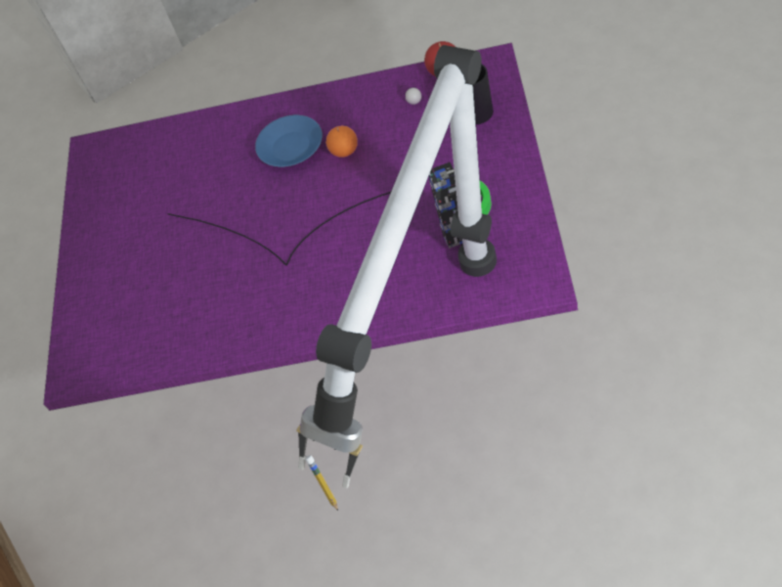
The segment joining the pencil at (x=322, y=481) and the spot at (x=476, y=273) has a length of 0.55 metres.
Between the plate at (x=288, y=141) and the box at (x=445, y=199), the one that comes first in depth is the box.
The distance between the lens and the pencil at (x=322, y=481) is 1.58 metres.
